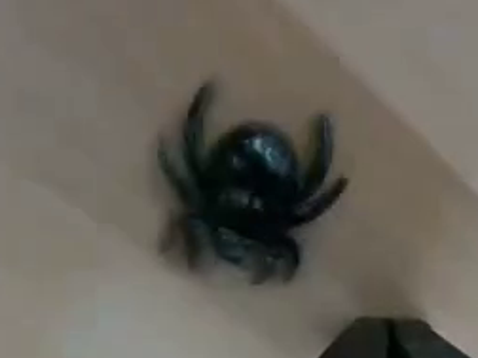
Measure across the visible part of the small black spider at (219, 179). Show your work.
Real span: about 2.7 cm
Edge pixels: (160, 163), (326, 208)
Apparent span = sqrt((326 - 160)^2 + (208 - 163)^2) = 172 px
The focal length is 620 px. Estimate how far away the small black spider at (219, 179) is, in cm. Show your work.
Distance = focal length * real span / apparent span = 620 * 2.7 / 172 = 9.7 cm
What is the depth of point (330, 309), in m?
0.107
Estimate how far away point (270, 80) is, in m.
0.090
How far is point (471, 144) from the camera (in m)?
0.095
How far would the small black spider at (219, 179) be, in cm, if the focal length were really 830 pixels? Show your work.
Distance = focal length * real span / apparent span = 830 * 2.7 / 172 = 13.0 cm
